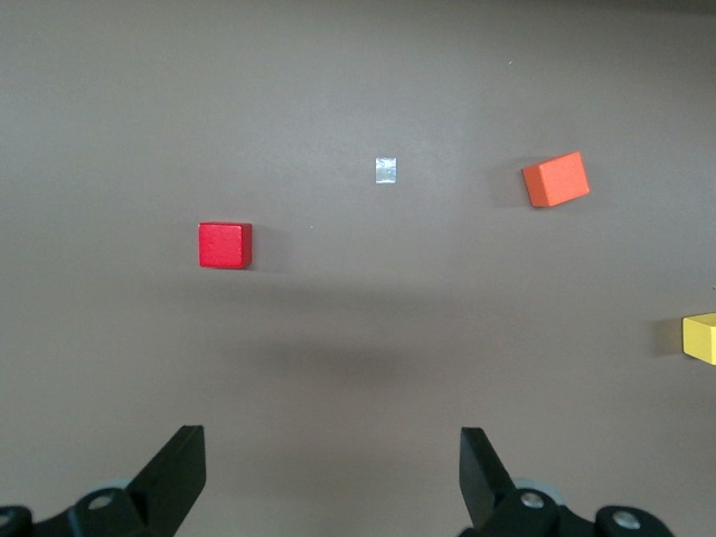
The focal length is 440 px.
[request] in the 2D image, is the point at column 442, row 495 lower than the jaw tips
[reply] Yes.
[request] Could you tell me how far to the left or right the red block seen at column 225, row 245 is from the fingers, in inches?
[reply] Something like 6 in to the left.
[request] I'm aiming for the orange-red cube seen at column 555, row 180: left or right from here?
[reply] Right, judging by the image.
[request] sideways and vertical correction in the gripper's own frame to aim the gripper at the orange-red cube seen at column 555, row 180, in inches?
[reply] Go 9 in to the right and 5 in up.
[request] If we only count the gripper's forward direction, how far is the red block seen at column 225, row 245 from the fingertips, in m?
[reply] Roughly 0.33 m.
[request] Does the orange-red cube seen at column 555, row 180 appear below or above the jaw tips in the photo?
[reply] The orange-red cube seen at column 555, row 180 appears above the jaw tips in the photo.
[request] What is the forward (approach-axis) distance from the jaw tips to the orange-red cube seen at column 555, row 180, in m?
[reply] The orange-red cube seen at column 555, row 180 is 0.34 m ahead.
